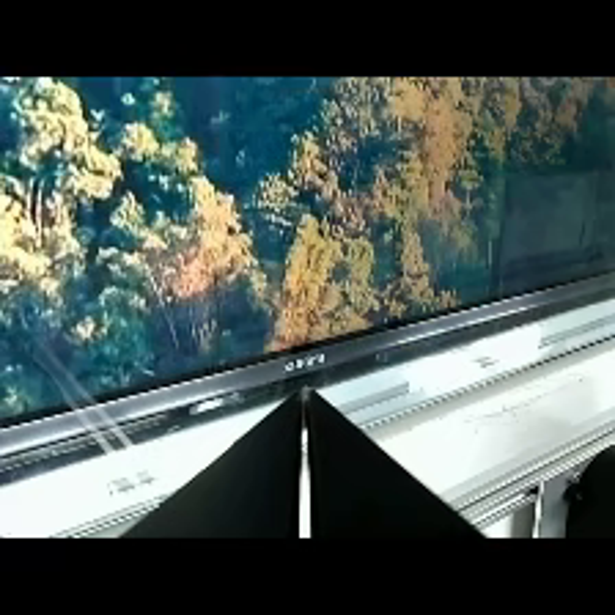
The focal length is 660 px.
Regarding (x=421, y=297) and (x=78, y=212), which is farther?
(x=421, y=297)

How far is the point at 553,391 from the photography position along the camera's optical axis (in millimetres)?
511

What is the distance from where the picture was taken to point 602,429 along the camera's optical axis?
0.563 m

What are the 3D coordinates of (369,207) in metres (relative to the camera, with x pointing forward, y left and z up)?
(0.359, -0.045, 0.060)

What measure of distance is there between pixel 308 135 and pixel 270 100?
28mm

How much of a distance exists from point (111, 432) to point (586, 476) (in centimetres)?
43.1

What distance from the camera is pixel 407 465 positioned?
43.6 centimetres

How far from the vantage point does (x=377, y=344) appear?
15.36 inches

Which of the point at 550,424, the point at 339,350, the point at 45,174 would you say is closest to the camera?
the point at 45,174

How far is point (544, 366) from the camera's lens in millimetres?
496

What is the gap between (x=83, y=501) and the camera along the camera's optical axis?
0.308 metres

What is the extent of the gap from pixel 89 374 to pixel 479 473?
0.309 m

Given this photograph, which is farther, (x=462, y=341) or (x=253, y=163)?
(x=462, y=341)

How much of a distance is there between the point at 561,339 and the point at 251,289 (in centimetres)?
28.4

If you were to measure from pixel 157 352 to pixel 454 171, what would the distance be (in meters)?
0.206

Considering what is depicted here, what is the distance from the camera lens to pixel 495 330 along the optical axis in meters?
0.450

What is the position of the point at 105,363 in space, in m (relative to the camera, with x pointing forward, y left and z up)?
(0.296, 0.081, -0.021)

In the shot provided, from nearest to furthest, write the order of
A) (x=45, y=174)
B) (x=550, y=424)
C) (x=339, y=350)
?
(x=45, y=174) → (x=339, y=350) → (x=550, y=424)

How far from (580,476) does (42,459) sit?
45.6cm

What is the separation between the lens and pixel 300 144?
0.324 metres

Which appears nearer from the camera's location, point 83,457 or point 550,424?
point 83,457

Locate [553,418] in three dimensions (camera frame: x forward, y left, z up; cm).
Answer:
(52.1, -21.0, -8.0)

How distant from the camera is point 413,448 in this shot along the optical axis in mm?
433
